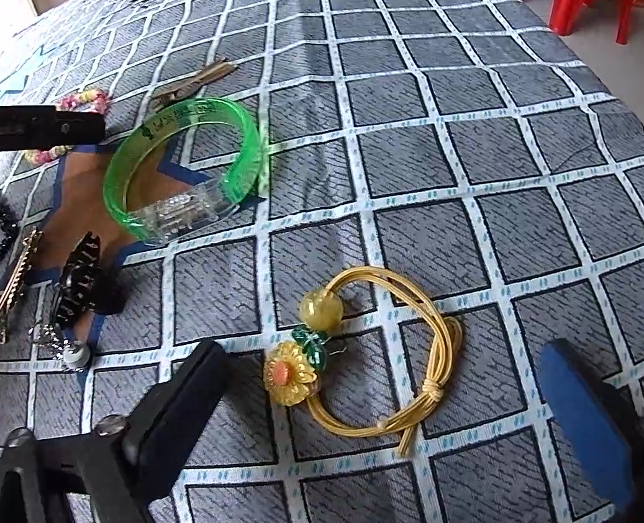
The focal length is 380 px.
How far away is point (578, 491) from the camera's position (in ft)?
0.271

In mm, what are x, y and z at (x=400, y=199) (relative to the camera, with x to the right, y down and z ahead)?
(29, -23, 138)

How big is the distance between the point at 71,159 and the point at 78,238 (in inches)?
2.68

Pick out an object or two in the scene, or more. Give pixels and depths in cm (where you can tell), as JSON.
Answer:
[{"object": "gold bar clip", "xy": [17, 277]}, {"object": "flower", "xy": [289, 374], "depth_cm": 10.8}, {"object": "green bangle", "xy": [243, 162]}]

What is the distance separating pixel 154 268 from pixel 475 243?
0.122 m

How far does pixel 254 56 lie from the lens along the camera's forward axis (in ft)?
0.672

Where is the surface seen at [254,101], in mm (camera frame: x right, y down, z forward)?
(-36, -79, 179)

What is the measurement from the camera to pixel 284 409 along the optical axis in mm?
112

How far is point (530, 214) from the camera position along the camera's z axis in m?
0.129

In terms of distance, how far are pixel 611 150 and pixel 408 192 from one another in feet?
0.345

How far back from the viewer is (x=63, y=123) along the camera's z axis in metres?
0.161

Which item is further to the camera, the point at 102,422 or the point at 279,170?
the point at 279,170

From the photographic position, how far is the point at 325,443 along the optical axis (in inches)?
4.14

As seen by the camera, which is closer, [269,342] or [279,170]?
[269,342]

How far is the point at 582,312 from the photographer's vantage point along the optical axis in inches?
4.26

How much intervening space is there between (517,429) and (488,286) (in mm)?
49

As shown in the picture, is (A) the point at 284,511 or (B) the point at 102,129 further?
(B) the point at 102,129

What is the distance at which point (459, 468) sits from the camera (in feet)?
0.312
